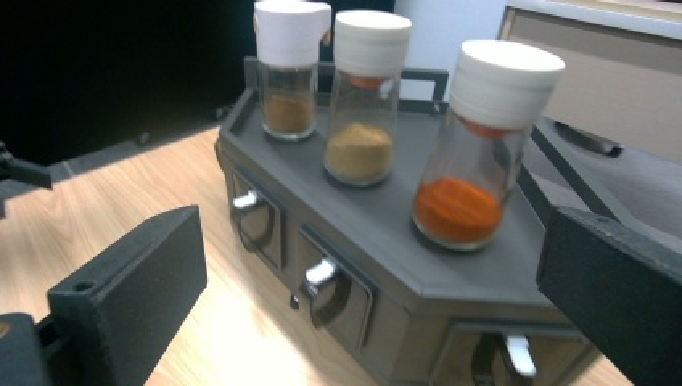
Comparing the tan jar at [365, 100] and the spot at pixel [253, 332], the more distant object is the spot at pixel [253, 332].
Comparing the orange-red jar at [484, 148] and the brown jar at [291, 68], the more distant object is the brown jar.
Comparing the spot at pixel [480, 65] and the spot at pixel [328, 163], the more distant object is the spot at pixel [328, 163].
Comparing the spot at pixel [623, 24] and the spot at pixel [541, 37], the more distant object is the spot at pixel [541, 37].
Comparing the spot at pixel [449, 171] and the spot at pixel [383, 200], the more distant object is the spot at pixel [383, 200].
